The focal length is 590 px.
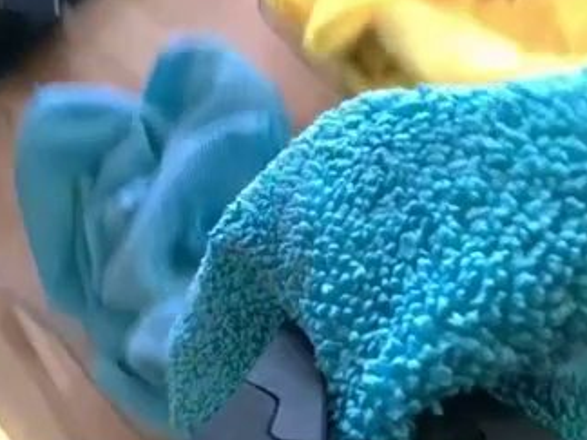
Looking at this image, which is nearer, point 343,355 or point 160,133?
point 343,355

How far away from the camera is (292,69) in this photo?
1.521 ft

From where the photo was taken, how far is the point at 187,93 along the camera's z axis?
0.323 metres

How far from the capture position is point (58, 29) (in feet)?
1.915

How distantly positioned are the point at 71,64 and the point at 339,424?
0.553 metres

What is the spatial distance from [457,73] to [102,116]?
188mm

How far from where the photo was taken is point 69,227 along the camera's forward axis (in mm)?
319

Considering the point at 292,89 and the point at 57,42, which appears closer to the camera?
the point at 292,89

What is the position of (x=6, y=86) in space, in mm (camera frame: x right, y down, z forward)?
(-276, -129, 566)

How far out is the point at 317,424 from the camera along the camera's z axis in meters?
0.064

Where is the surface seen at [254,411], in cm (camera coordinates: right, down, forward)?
(-0.5, 2.2, 6.7)

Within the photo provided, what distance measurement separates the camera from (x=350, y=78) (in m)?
0.328

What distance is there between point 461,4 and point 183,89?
0.494ft

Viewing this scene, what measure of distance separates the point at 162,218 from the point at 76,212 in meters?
0.069

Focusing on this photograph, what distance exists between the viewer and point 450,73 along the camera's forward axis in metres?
0.269

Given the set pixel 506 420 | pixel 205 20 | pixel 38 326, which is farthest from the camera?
pixel 205 20

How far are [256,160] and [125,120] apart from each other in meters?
0.085

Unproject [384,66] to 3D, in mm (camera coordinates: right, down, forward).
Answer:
(48, -80, 309)

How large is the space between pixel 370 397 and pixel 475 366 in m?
0.013

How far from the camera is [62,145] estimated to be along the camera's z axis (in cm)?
32.0

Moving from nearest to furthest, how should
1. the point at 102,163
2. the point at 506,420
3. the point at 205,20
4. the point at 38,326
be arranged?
the point at 506,420 → the point at 102,163 → the point at 38,326 → the point at 205,20

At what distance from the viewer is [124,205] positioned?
299mm

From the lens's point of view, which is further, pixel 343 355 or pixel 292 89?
pixel 292 89
